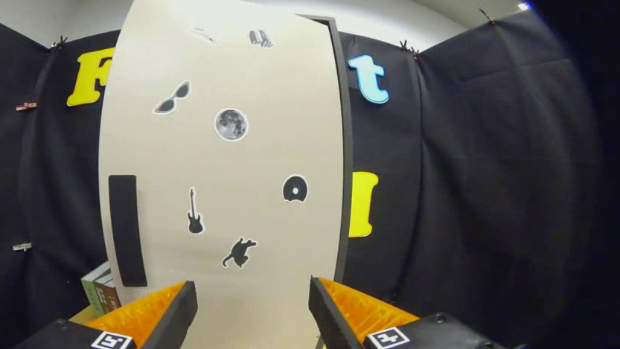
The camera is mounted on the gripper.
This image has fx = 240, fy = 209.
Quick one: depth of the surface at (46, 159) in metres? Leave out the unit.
0.549
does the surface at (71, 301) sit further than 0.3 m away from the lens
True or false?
True.
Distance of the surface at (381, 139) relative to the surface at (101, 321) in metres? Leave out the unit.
1.091
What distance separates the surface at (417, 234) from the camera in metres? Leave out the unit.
1.092
